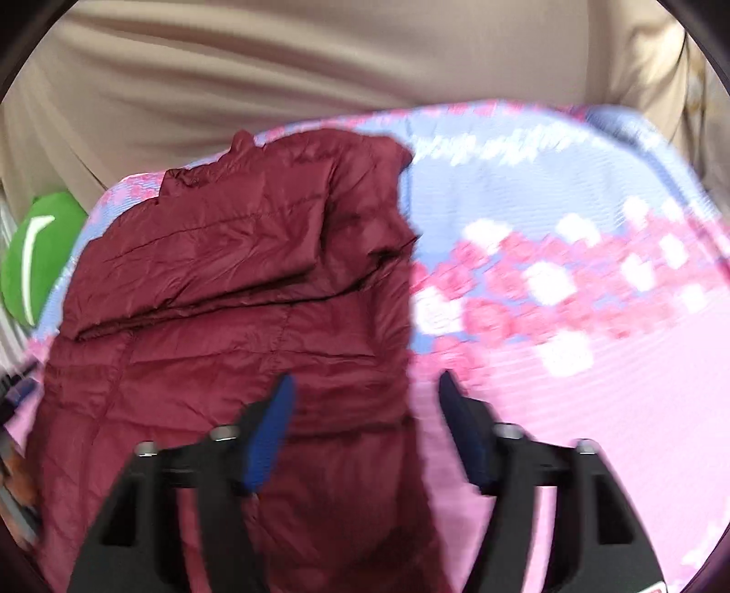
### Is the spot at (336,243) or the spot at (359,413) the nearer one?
the spot at (359,413)

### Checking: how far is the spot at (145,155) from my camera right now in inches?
~11.5 inches

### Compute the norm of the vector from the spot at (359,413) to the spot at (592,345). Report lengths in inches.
~6.0 inches

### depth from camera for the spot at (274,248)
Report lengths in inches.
~7.7 inches

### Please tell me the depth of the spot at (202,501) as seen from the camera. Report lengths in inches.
~1.8 inches

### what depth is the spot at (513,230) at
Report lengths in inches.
~7.8 inches

